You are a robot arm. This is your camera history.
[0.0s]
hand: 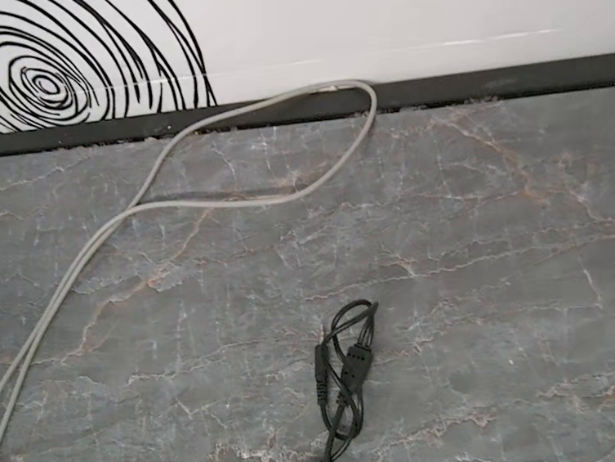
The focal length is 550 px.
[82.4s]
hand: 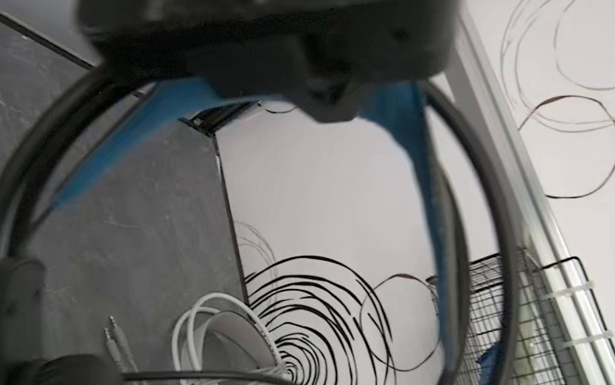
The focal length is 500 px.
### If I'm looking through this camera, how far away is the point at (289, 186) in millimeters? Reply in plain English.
About 814 mm from the camera.

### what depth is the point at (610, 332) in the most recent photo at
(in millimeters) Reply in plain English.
Somewhere near 503 mm.

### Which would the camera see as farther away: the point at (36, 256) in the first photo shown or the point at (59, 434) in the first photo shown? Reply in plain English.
I think the point at (36, 256) in the first photo shown.

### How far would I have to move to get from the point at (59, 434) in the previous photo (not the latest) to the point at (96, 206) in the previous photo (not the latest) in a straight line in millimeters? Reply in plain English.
Around 165 mm, point to point.

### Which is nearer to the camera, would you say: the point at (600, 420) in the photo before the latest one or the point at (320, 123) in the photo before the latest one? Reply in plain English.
Should be the point at (600, 420) in the photo before the latest one.

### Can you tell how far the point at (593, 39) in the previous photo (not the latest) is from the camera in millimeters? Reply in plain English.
Roughly 378 mm from the viewpoint.

